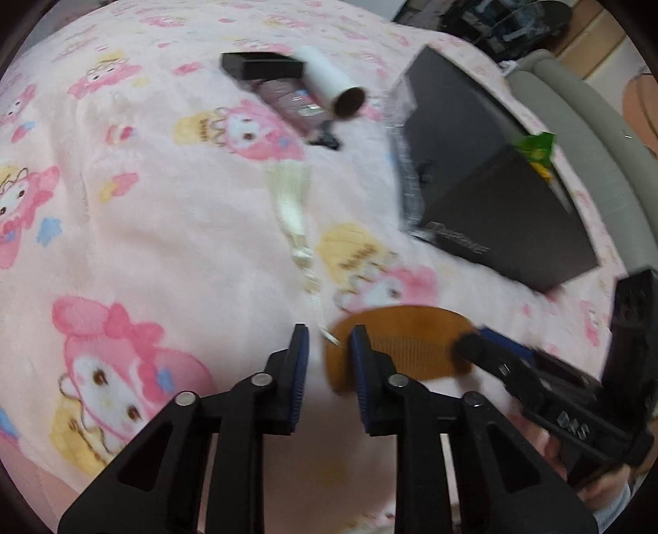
Query: From the camera, how far is the spot at [374, 300]?
Result: approx. 15cm
Query: From the camera, how far is the spot at [418, 316]?
Result: approx. 15cm
Query: From the camera, how far is the spot at [422, 188]?
Result: approx. 18cm
Query: From the camera, how far is the spot at [542, 246]?
Result: approx. 18cm
Query: From the camera, how far is the spot at [218, 221]?
Result: approx. 12cm
Query: From the camera, how far is the spot at [393, 77]?
Result: approx. 32cm
Query: What distance separates the spot at [267, 474] from the camera?
Result: approx. 9cm
